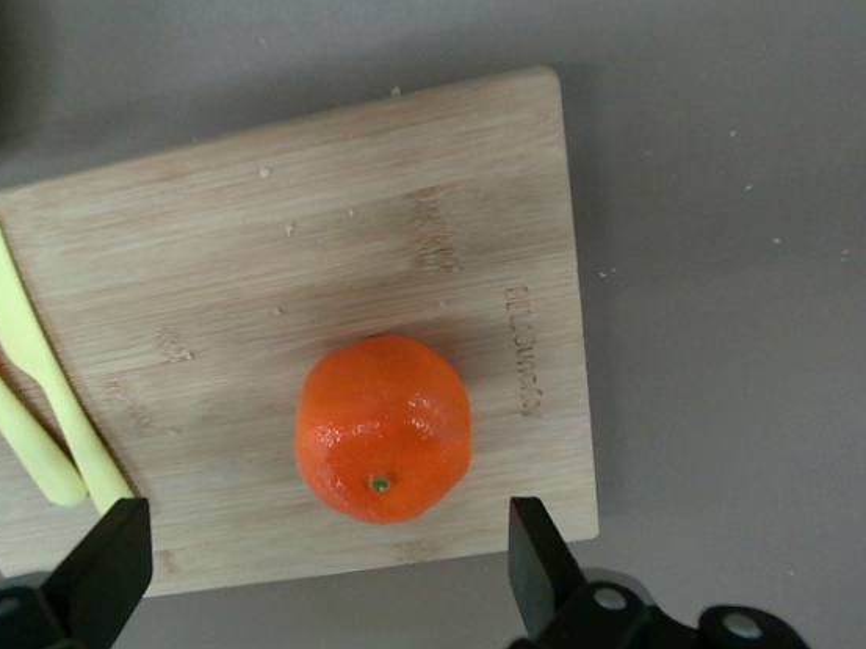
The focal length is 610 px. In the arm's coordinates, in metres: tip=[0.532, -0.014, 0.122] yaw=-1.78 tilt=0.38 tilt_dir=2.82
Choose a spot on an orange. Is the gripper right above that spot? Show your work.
Orange: at (384, 427)
Spot straight below the gripper: (355, 313)
Offset right in the image ≈ 0.013 m
Offset up in the image ≈ -0.017 m
Image right, in the arm's axes = (cos(yaw), sin(yaw)) = (cos(-1.78), sin(-1.78)) = (-0.208, -0.978)
Image up, in the arm's axes = (-sin(yaw), cos(yaw)) = (0.978, -0.208)
Move = offset right × image right + offset up × image up = 0.013 × (-0.208, -0.978) + (-0.017) × (0.978, -0.208) = (-0.019, -0.009) m
Goal = tip + move = (0.532, -0.014) + (-0.019, -0.009) = (0.513, -0.023) m
Distance to move = √((-0.019)² + (-0.009)²) = 0.021 m
Lined up (within 0.02 m)? 0.021 ≥ 0.02, so no
